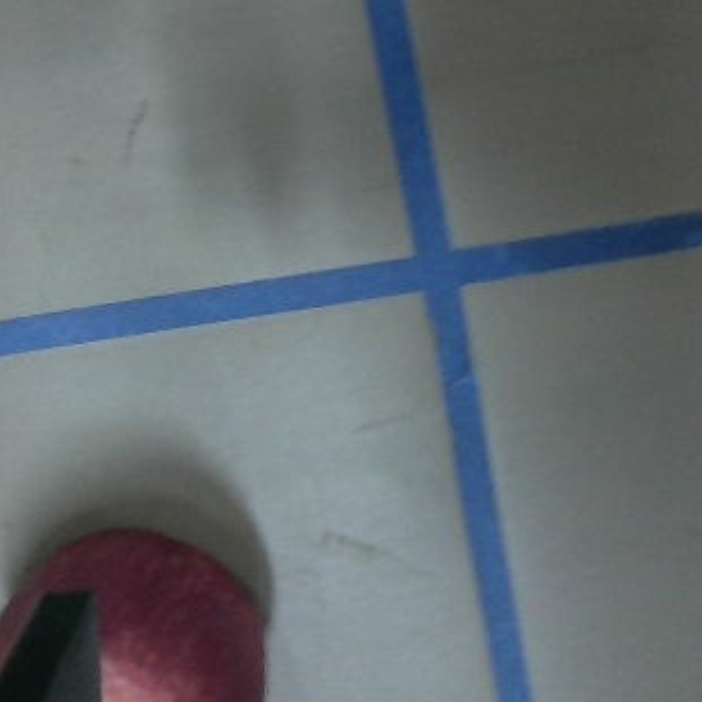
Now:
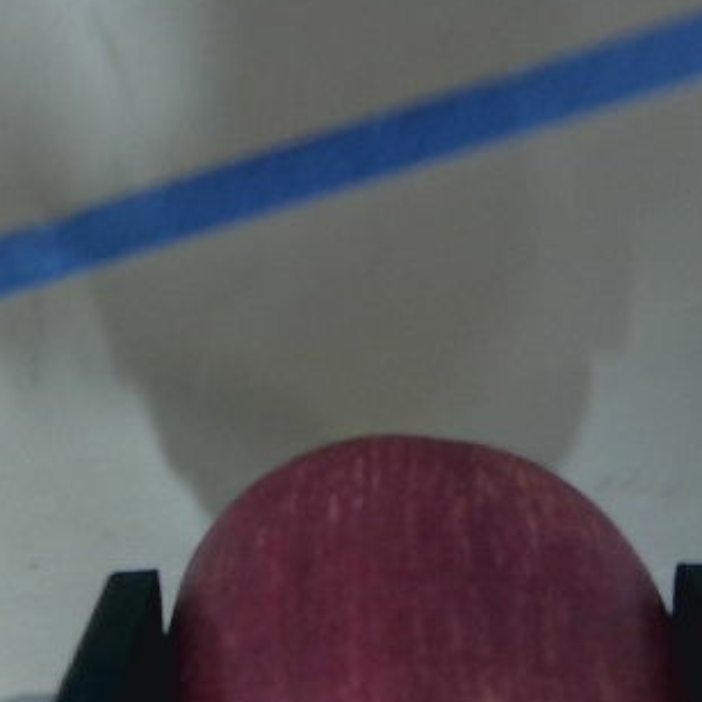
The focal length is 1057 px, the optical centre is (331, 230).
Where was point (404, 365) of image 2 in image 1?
[206, 440]
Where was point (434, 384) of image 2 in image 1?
[224, 455]
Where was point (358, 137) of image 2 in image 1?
[190, 296]
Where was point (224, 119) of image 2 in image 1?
[112, 275]
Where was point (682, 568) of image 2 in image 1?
on the gripper
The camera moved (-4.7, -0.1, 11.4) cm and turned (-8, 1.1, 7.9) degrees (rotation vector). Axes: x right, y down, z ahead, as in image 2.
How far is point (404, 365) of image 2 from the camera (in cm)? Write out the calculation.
Same point in image 1: (206, 440)
Lens distortion: small
With the camera's turn undone = (206, 440) rotated by (8, -1.1, -7.9) degrees = (207, 307)
Disparity in x = 207 − 404 = -197 px
Pixels from centre = 207 − 331 = -124 px
Depth = (focal length × move right − pixels from centre × move ahead) / disparity = (1057 × (-4.7) − (-124) × 11.4) / (-197) = (-4967.9 − (-1413.6)) / (-197) = -3554.3 / (-197) = 18.0 cm
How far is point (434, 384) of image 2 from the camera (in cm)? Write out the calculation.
Same point in image 1: (224, 455)
Lens distortion: small
With the camera's turn undone = (224, 455) rotated by (8, -1.1, -7.9) degrees = (227, 319)
Disparity in x = 227 − 434 = -207 px
Pixels from centre = 227 − 331 = -104 px
Depth = (focal length × move right − pixels from centre × move ahead) / disparity = (1057 × (-4.7) − (-104) × 11.4) / (-207) = (-4967.9 − (-1185.6)) / (-207) = -3782.3 / (-207) = 18.3 cm
